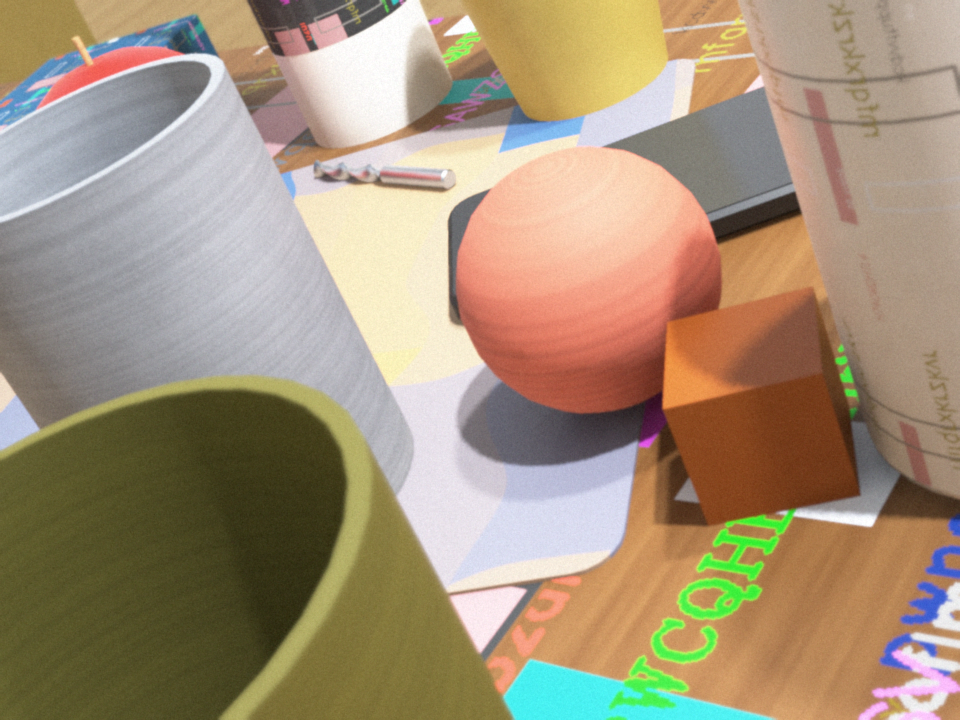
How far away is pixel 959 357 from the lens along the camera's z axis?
23.0 centimetres

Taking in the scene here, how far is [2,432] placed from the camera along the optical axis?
0.44 metres

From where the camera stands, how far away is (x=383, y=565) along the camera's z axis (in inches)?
5.98

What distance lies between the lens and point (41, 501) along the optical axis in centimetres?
20.3

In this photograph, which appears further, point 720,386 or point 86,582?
point 720,386

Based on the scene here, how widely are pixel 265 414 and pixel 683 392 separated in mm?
101

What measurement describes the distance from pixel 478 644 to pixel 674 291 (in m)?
0.08

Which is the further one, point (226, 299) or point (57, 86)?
point (57, 86)

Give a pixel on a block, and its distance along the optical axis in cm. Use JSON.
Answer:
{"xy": [759, 408], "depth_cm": 25.9}

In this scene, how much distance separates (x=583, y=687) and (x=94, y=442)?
0.10 m

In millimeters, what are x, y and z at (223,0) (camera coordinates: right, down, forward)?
(-680, -952, 3678)

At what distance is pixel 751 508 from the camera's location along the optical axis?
27.2 cm

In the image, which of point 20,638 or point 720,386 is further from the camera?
point 720,386

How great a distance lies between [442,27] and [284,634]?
440 millimetres

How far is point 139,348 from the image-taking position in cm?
28.0

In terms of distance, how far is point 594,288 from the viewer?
282mm

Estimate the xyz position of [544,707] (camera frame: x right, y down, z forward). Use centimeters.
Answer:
(1.2, 6.3, 25.3)

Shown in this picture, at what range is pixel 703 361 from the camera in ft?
0.89
